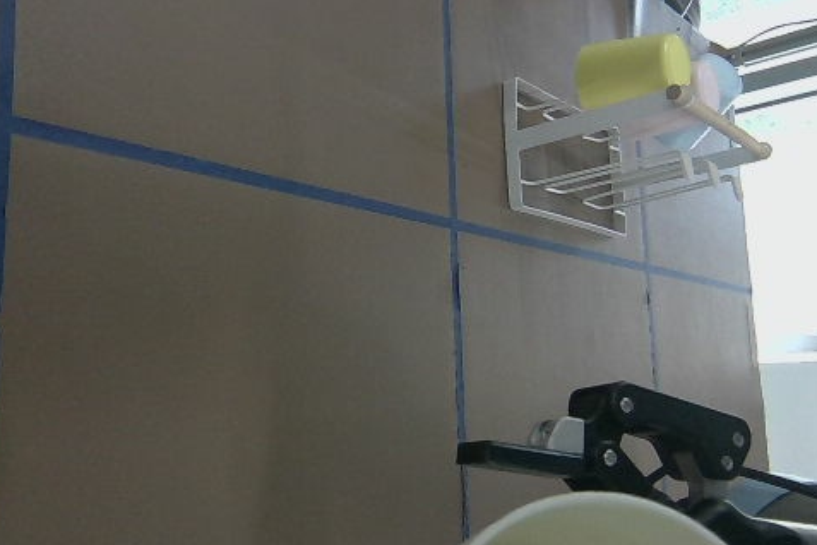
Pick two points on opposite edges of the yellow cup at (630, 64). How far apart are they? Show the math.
Physical span ≈ 5.4 cm
Edge pixels: (624, 39), (638, 96)
Apparent span = √((638 - 624)² + (96 - 39)²) = 59 px
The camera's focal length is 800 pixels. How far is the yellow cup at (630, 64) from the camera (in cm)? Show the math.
Distance = focal length · physical span / apparent span = 800 · 5.4 / 59 = 73.2 cm
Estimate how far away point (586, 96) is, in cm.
73.9
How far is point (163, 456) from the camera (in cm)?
46.0
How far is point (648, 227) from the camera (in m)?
1.009
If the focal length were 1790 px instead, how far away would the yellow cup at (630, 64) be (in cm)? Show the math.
Distance = focal length · physical span / apparent span = 1790 · 5.4 / 59 = 163.8 cm
